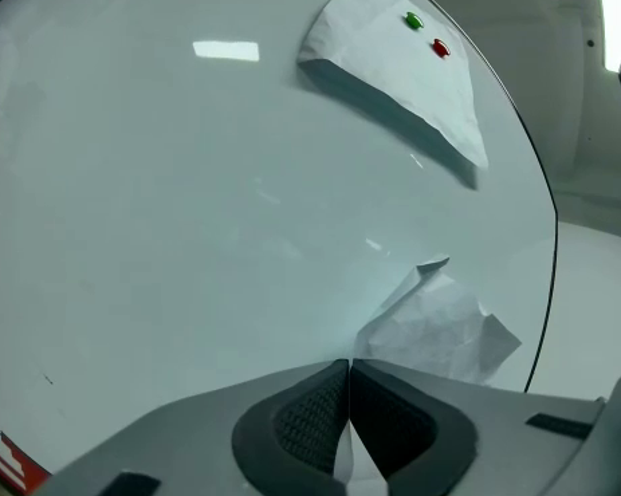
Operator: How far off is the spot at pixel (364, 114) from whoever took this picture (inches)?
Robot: Estimated at 4.9 inches.
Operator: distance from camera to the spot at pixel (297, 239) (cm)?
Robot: Its depth is about 10.5 centimetres.
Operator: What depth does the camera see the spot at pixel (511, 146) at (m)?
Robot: I'd estimate 0.221 metres.
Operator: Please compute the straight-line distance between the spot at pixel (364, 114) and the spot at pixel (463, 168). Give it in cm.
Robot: My estimate is 11.9 centimetres.
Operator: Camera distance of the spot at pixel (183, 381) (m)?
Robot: About 0.081 metres from the camera.
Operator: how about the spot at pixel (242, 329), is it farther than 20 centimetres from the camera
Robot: No
